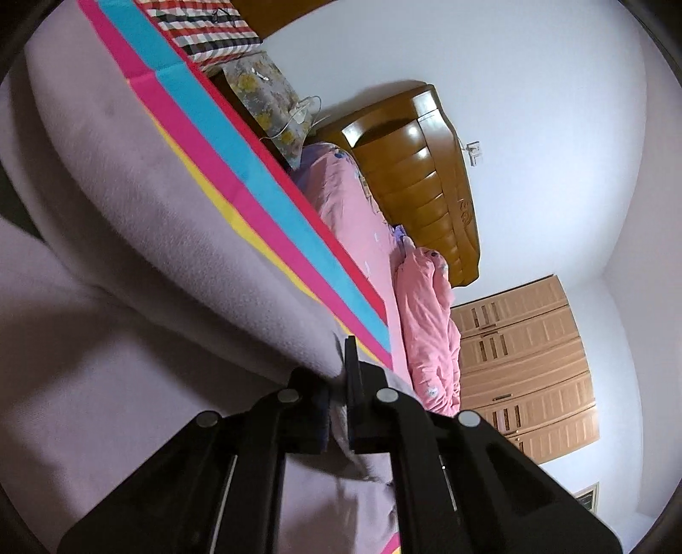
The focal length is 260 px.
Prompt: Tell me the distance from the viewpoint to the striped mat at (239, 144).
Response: 10.0 inches.

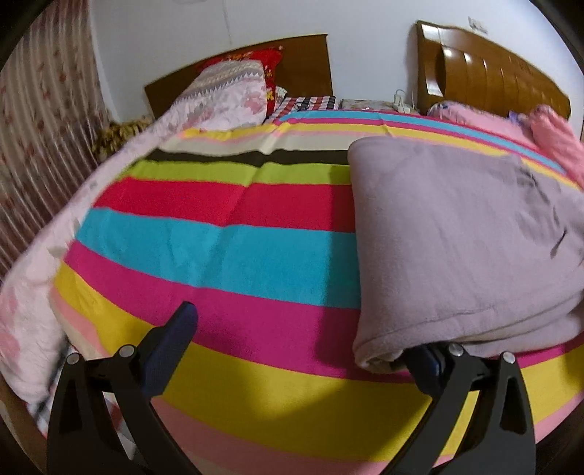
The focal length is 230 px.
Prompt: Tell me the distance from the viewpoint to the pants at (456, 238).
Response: 3.7 inches.

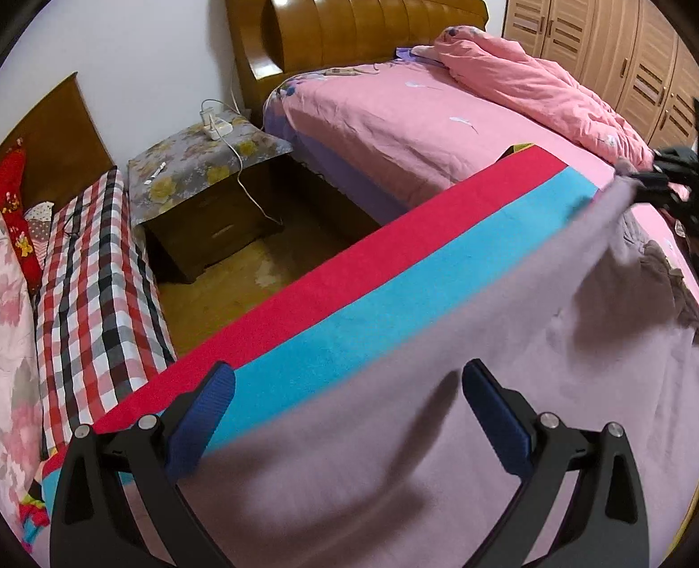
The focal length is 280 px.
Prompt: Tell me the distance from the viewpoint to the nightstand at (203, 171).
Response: 27.1 inches.

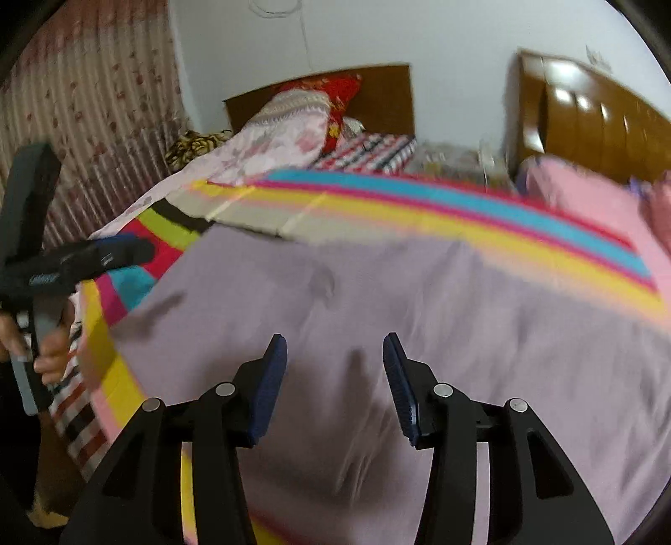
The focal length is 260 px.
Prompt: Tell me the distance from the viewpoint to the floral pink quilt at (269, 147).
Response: 43.5 inches.

